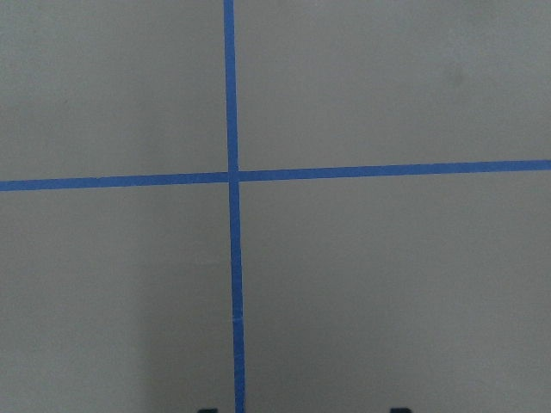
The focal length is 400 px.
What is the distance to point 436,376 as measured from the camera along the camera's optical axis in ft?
1.239

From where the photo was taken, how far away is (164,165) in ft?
1.289

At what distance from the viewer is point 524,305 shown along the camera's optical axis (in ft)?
1.246

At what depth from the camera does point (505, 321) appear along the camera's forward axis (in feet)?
1.244

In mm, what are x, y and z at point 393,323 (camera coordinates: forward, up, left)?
(381, -110, -112)

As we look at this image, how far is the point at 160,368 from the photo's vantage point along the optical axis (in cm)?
38.2

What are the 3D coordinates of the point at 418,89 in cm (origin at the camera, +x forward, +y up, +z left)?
(39.3, 11.7, -14.1)

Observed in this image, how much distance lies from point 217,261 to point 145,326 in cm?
9.4

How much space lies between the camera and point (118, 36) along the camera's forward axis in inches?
15.79

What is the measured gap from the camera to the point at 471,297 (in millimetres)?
381

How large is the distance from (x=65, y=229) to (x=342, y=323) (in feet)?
0.932

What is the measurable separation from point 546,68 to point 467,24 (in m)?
0.088

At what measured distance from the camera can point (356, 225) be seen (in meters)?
0.387

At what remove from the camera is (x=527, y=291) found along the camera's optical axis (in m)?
0.380

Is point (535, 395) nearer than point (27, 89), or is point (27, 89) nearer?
point (535, 395)

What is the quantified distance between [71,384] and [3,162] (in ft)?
0.749

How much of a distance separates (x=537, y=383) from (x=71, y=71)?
546mm

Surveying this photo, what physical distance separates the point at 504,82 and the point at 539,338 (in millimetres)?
250

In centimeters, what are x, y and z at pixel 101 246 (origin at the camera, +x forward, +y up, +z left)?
(39.0, -3.7, 17.0)
